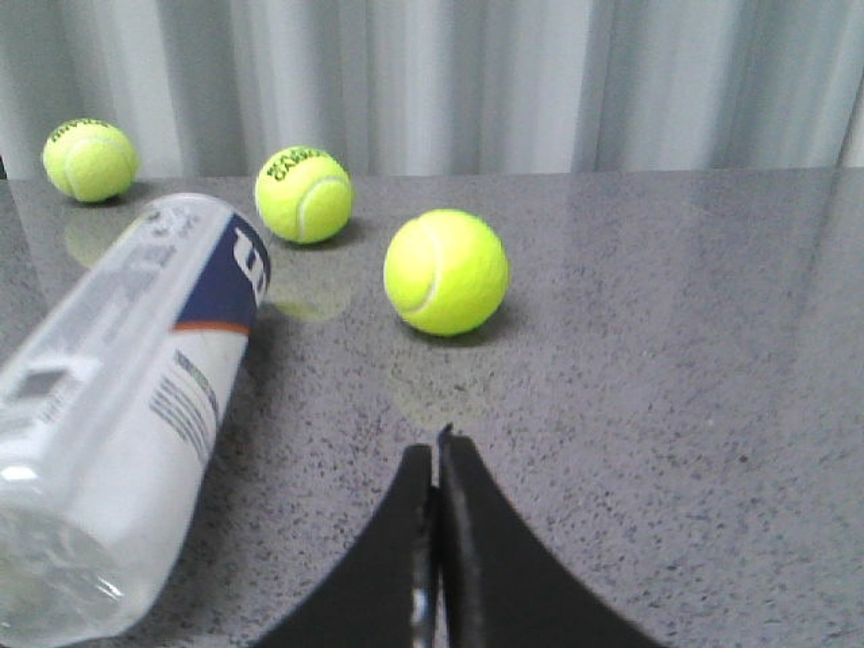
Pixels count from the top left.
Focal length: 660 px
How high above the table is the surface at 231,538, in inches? 0.0 in
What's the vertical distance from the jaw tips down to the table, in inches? 4.0 in
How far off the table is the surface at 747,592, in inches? 0.0 in
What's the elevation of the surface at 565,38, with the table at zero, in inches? 4.7 in
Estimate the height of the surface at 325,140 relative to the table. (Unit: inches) 1.1 in
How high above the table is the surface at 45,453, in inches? 2.6 in
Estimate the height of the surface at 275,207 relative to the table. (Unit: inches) 1.4 in
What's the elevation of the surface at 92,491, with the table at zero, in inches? 2.3 in
